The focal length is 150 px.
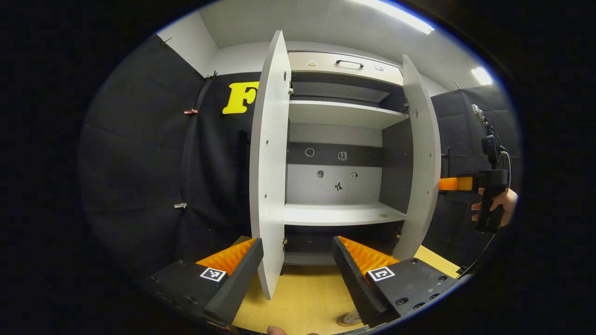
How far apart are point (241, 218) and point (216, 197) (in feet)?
0.781

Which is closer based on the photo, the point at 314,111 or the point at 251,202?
the point at 251,202

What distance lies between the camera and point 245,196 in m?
0.934

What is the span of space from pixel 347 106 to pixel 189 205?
3.730 feet

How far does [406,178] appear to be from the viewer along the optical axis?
47.7 cm

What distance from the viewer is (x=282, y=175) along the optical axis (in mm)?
389

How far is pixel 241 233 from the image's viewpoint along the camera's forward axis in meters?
0.931

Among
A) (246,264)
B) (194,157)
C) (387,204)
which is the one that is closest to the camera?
(246,264)

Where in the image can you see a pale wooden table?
(302, 302)

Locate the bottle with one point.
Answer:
(352, 317)

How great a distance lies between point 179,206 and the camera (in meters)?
0.730

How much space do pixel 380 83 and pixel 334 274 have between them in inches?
38.00

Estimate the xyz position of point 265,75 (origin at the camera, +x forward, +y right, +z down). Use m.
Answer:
(0.206, -0.055, -0.186)

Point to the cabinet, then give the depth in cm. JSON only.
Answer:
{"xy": [342, 116], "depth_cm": 59.3}

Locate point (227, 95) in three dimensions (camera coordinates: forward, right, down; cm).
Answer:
(89.1, -52.0, -62.6)

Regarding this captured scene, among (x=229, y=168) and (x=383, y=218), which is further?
(x=229, y=168)

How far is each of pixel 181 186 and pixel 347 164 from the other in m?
1.036

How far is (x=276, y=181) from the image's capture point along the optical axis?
327 millimetres

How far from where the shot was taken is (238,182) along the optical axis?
0.924m

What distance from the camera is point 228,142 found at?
2.972 feet
